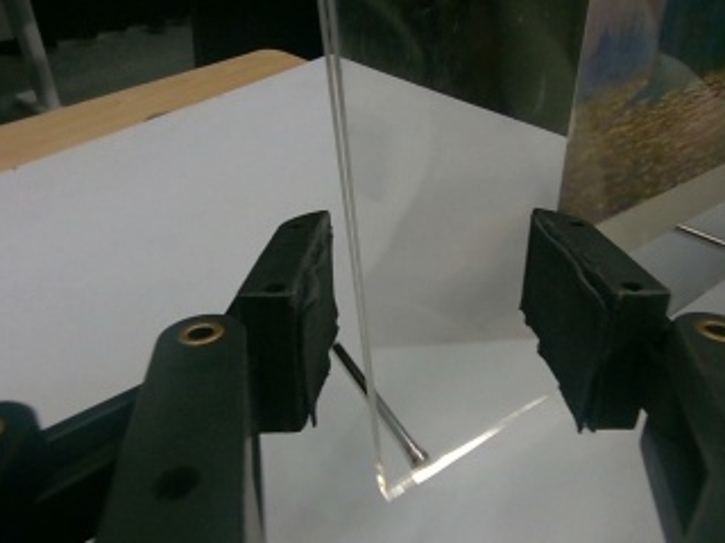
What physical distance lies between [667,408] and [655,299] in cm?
1.7

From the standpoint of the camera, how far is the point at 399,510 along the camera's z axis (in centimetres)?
21.5

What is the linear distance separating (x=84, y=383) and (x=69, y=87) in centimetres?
200.8

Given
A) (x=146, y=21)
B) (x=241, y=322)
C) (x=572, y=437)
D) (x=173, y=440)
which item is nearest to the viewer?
(x=173, y=440)

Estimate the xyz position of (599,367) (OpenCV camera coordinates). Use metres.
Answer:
(0.040, 0.016, 0.081)

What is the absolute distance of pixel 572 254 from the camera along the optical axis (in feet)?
0.300

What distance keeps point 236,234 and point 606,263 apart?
0.928ft

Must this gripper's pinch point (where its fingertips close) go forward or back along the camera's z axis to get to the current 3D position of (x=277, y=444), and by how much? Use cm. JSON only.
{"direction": "forward", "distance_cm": 12.4}

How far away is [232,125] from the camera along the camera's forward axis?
1.487 ft

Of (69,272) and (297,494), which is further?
(69,272)

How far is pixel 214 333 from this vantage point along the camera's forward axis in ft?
0.246

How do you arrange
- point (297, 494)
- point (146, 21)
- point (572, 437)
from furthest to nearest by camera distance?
point (146, 21), point (572, 437), point (297, 494)

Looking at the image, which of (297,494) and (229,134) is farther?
(229,134)

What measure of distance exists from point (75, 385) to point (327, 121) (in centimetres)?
33.2

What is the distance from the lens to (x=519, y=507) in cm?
22.1

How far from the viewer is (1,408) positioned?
0.214 feet

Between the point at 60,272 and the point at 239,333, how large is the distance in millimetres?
268

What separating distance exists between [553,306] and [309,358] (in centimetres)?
5.0

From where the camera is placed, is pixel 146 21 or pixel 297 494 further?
pixel 146 21

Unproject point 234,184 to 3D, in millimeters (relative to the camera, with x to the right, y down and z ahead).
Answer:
(-96, -66, 381)

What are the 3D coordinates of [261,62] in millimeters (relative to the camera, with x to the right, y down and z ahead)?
(-126, -266, 633)

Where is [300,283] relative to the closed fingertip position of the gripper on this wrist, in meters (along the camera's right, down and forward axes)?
(-0.023, 0.007, -0.025)

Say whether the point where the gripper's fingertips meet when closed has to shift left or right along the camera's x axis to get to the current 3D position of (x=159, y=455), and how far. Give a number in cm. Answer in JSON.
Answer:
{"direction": "left", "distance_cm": 3.4}

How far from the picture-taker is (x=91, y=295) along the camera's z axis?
284 mm

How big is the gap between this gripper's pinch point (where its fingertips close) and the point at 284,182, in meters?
0.303

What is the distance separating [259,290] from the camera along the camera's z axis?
79mm

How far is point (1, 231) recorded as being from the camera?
0.314 metres
